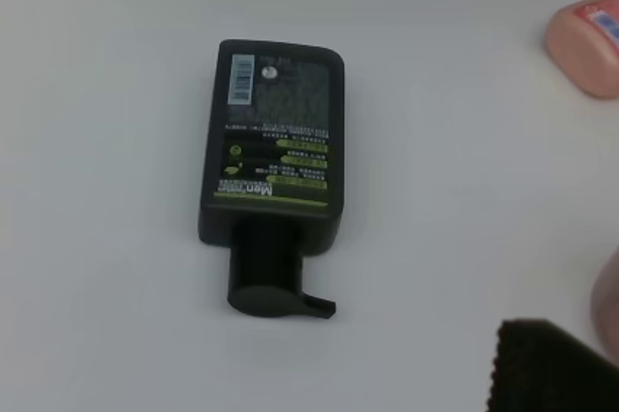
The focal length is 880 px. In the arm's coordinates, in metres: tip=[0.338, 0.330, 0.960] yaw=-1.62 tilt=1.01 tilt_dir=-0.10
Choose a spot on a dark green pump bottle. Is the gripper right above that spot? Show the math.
Dark green pump bottle: pixel (273, 164)
Going straight down, the gripper lands: below the image
Offset right in the image ≈ 0.045 m
Offset up in the image ≈ 0.170 m
Image right, in the arm's axes = (cos(yaw), sin(yaw)) = (cos(-1.62), sin(-1.62)) = (-0.049, -0.999)
Image up, in the arm's axes = (-sin(yaw), cos(yaw)) = (0.999, -0.049)
Move = offset right · image right + offset up · image up = 0.045 · (-0.049, -0.999) + 0.170 · (0.999, -0.049) = (0.168, -0.053) m
Goal = tip + move = (0.338, 0.330) + (0.168, -0.053) = (0.506, 0.277) m
Length of the move = √(0.168² + (-0.053)²) = 0.176 m
Lined up (within 0.02 m)? 0.176 ≥ 0.02, so no
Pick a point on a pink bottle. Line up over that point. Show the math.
Pink bottle: pixel (611, 44)
Going straight down, the gripper lands: below the image
Offset right in the image ≈ 0.218 m
Offset up in the image ≈ 0.244 m
Image right, in the arm's axes = (cos(yaw), sin(yaw)) = (cos(-1.62), sin(-1.62)) = (-0.049, -0.999)
Image up, in the arm's axes = (-sin(yaw), cos(yaw)) = (0.999, -0.049)
Move = offset right · image right + offset up · image up = 0.218 · (-0.049, -0.999) + 0.244 · (0.999, -0.049) = (0.233, -0.230) m
Goal = tip + move = (0.338, 0.330) + (0.233, -0.230) = (0.571, 0.100) m
Length of the move = √(0.233² + (-0.230)²) = 0.327 m
Lined up to begin with (within 0.02 m)? 0.327 ≥ 0.02, so no
